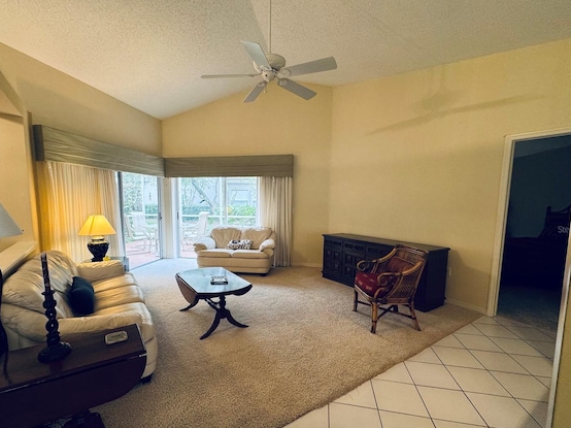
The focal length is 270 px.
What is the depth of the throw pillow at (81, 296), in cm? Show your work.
Endpoints: (81, 277), (81, 316)
True size ≈ 33.0 cm
Apparent size = 316 − 277 = 39 px
Depth = focal length × true size / apparent size = 270 × 33.0 / 39 = 228.5 cm
